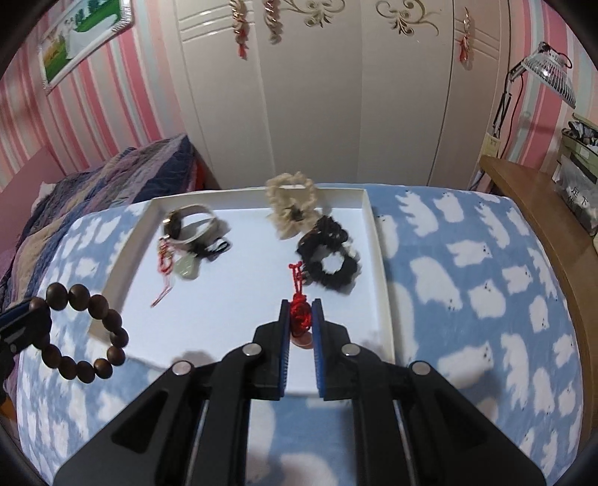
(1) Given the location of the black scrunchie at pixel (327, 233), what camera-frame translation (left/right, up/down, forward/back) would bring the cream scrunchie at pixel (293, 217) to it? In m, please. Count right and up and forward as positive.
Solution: 0.038, -0.022, -0.026
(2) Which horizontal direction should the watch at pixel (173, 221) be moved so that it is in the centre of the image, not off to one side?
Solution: right
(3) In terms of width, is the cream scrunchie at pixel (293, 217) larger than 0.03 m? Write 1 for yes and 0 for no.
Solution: 1
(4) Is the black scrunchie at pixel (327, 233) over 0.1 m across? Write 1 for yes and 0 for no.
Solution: 0
